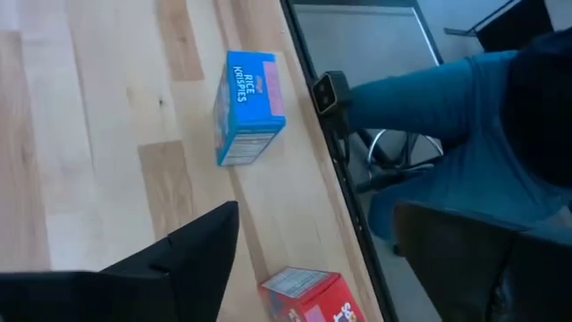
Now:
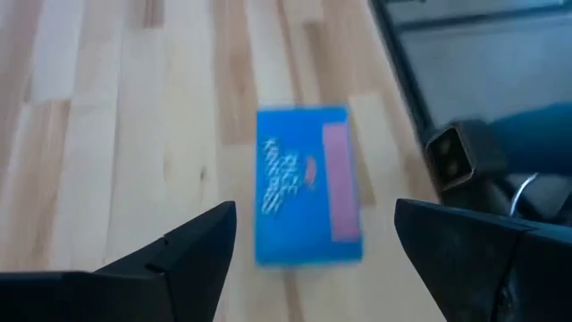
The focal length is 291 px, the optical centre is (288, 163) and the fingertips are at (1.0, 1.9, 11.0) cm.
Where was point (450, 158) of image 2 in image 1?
[323, 95]
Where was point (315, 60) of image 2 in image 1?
[237, 21]
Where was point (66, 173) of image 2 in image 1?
[34, 98]
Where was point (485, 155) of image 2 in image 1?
[343, 91]
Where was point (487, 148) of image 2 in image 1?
[344, 87]
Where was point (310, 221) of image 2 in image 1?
[261, 107]
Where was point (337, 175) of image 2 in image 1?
[272, 88]
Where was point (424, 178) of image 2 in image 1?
[309, 108]
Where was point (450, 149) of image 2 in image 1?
[324, 89]
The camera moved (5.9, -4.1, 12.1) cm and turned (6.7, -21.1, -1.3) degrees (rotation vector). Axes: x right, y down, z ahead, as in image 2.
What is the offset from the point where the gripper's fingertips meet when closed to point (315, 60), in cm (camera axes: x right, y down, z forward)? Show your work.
In image 1: (237, 21)
Lens distortion: small
Corrected for the turn = (237, 21) rotated by (-6.7, 21.1, 1.3) degrees = (348, 61)
Shift in x = 348 − 315 = 33 px
Pixels from centre = 348 − 288 = 60 px
Depth = (focal length × move right − pixels from centre × move ahead) / shift = (291 × 5.9 − 60 × 12.1) / 33 = (1716.9 − 726) / 33 = 990.9 / 33 = 30.0 cm
Right of the camera = (x − centre x) × depth / focal length = (315 − 288) × 30.0 / 291 = 2.8 cm
Down from the camera = (y − centre y) × depth / focal length = (60 − 163) × 30.0 / 291 = -10.6 cm
Offset = (right, down, depth) − fingertips = (2.8, -10.6, 30.0) − (1.0, 1.9, 11.0) = (1.8, -12.5, 19.0) cm
Between the fingers? no
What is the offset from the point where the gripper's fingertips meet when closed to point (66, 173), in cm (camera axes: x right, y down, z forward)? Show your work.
In image 1: (34, 98)
Lens distortion: small
Corrected for the turn = (34, 98) rotated by (-6.7, 21.1, 1.3) degrees = (185, 139)
Shift in x = 185 − 66 = 119 px
Pixels from centre = 185 − 288 = -103 px
Depth = (focal length × move right − pixels from centre × move ahead) / shift = (291 × 5.9 − (-103) × 12.1) / 119 = (1716.9 − (-1246.3)) / 119 = 2963.2 / 119 = 24.9 cm
Right of the camera ≈ -19.3 cm
Down from the camera ≈ 0.8 cm
Offset = (right, down, depth) − fingertips = (-19.3, 0.8, 24.9) − (1.0, 1.9, 11.0) = (-20.3, -1.1, 13.9) cm
Between the fingers? no
